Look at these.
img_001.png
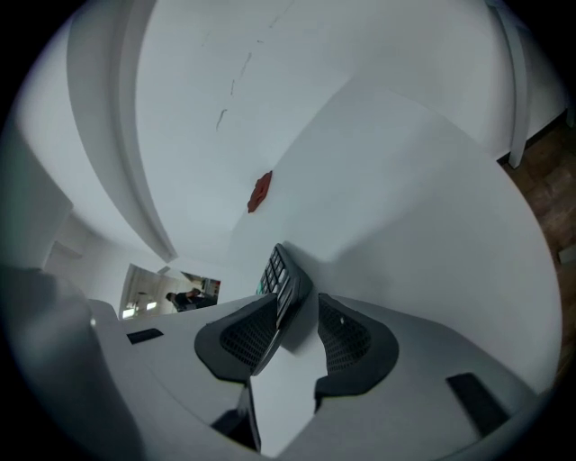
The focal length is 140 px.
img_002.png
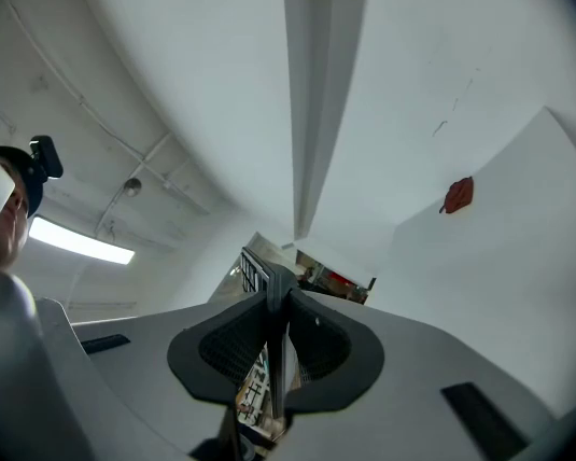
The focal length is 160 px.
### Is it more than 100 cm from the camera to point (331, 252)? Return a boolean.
true

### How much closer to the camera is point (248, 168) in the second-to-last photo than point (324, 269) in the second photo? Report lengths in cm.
278 cm

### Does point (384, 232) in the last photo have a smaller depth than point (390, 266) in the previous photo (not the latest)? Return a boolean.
false

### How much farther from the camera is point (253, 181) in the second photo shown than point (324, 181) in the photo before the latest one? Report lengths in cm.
106 cm

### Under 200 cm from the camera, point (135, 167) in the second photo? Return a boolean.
true

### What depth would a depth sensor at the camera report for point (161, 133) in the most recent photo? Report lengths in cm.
117 cm

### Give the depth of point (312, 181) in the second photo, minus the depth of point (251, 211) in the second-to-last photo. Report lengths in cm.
58 cm

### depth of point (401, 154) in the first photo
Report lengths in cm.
9 cm

